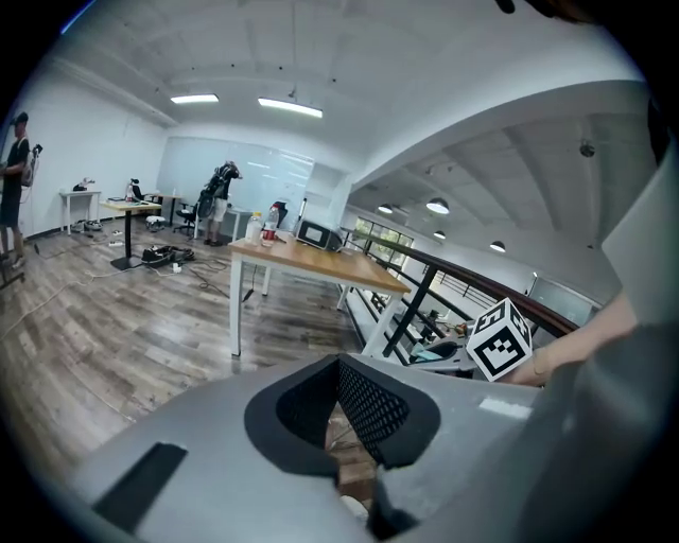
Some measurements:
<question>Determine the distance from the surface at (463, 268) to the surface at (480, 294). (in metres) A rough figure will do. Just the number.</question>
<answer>6.3</answer>
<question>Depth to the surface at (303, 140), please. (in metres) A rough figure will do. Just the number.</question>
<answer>3.3</answer>
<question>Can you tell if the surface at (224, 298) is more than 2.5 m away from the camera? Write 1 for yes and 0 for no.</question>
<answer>0</answer>
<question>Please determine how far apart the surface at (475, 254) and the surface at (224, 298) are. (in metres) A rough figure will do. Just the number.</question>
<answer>8.2</answer>
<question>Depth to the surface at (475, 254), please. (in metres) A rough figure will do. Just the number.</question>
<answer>5.6</answer>
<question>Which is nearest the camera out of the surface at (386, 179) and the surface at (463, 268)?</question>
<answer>surface at (463, 268)</answer>
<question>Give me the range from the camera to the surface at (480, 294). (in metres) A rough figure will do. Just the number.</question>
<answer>5.0</answer>
